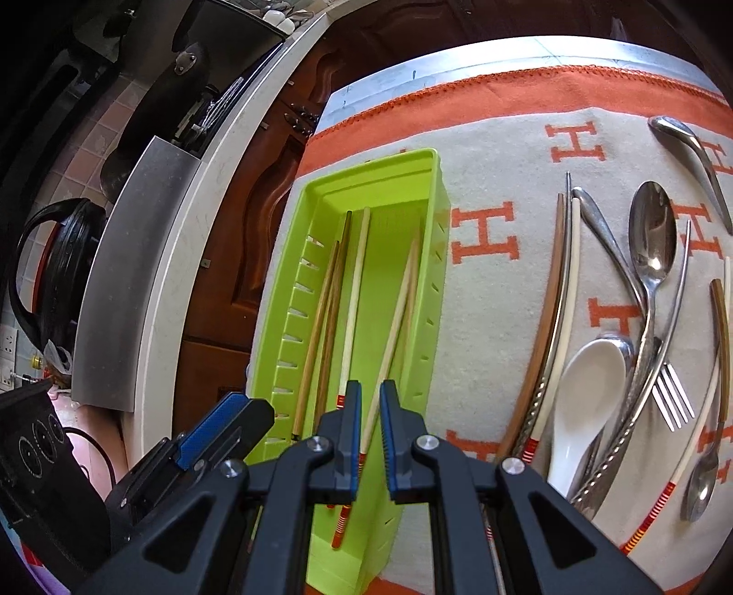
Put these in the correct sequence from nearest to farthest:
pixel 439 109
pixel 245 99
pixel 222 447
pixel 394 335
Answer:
pixel 222 447 → pixel 394 335 → pixel 439 109 → pixel 245 99

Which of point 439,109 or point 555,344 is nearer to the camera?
point 555,344

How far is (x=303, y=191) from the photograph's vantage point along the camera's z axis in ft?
0.70

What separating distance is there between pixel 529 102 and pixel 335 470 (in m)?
0.30

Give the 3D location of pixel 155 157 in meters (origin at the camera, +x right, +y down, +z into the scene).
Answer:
(-0.277, -0.207, 0.243)

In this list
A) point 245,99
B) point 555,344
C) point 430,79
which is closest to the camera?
point 555,344

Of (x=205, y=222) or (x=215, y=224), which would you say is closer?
(x=205, y=222)

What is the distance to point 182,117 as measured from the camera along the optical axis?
39.8cm

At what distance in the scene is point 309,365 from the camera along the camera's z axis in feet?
0.70

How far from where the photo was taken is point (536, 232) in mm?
149

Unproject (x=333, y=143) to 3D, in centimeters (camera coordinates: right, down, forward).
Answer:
(-4.1, -20.7, 29.1)

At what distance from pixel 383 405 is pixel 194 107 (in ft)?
2.31

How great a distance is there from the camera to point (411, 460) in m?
0.07

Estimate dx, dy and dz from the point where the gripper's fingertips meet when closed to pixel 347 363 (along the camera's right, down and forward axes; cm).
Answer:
(-1.5, -0.2, 6.8)

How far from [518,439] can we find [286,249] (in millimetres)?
200

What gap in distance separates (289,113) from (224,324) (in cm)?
36.8

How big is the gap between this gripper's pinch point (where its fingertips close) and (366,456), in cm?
6.9

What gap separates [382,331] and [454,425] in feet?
0.26

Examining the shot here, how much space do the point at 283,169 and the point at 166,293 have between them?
0.894 ft

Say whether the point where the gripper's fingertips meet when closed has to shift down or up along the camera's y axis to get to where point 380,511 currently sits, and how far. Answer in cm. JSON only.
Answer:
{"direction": "down", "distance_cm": 6.4}

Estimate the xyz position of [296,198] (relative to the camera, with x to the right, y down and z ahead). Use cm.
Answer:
(-8.3, -13.6, 29.9)

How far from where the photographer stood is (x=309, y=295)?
22.1cm

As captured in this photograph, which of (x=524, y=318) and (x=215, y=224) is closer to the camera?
(x=524, y=318)

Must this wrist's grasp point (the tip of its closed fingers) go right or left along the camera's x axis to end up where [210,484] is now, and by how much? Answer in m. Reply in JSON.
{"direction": "left", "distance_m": 0.043}

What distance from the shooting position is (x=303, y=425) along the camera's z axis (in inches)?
8.19

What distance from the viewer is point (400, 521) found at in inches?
5.85

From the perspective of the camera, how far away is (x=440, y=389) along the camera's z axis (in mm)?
162
